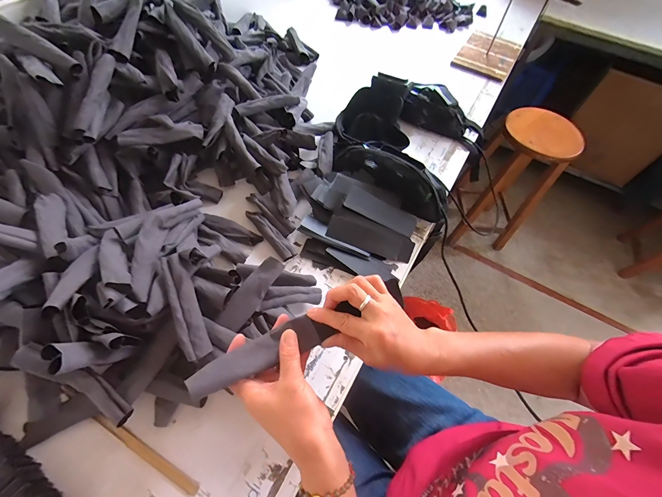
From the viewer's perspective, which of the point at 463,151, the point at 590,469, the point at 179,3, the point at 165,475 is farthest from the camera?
the point at 463,151

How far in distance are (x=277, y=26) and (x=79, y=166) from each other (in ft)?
3.42

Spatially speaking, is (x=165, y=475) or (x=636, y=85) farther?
(x=636, y=85)

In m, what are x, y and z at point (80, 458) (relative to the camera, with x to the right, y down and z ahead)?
(-0.346, 0.290, 0.409)

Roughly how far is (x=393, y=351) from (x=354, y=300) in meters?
0.07

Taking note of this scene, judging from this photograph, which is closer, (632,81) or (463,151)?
(463,151)

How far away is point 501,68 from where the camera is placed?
3.369ft

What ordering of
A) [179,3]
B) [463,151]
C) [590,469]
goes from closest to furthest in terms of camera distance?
[590,469] → [179,3] → [463,151]

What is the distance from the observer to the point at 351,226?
60.2 centimetres

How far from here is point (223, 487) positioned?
0.40 metres

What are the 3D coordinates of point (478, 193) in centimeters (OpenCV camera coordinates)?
(79.3, -29.7, 159.7)

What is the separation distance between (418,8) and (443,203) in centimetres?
97.6

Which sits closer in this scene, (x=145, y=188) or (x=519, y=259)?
(x=145, y=188)

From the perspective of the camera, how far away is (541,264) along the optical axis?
5.239 ft

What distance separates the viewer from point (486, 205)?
1.64 metres

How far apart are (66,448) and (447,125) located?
3.263 ft

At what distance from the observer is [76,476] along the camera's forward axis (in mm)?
400

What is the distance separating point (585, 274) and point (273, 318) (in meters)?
1.81

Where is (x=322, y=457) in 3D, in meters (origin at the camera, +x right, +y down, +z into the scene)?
(-0.008, 0.196, 0.278)

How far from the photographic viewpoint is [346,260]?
58.0cm

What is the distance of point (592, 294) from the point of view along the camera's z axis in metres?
1.44

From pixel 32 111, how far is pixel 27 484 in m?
0.54

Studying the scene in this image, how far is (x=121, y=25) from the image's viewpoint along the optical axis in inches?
21.89
